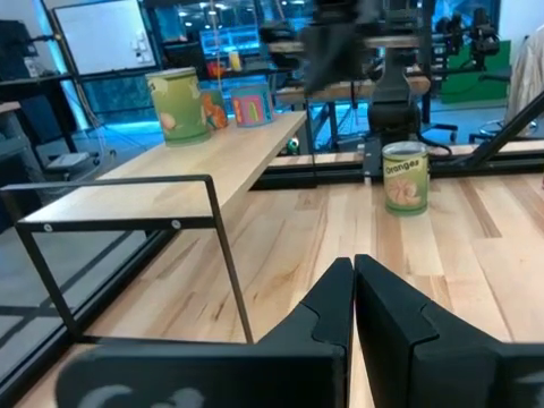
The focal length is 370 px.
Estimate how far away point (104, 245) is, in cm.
238.4
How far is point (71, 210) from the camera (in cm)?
33.9
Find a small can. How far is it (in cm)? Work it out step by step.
Location: (251, 96)
Opposite edges: (235, 109), (271, 102)
Apparent size = sqrt((271 - 235)^2 + (109 - 102)^2) = 37 px
True size: about 5.6 cm
Distance from the camera = focal length * true size / apparent size = 370 * 5.6 / 37 = 56.0 cm
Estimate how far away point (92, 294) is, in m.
0.435
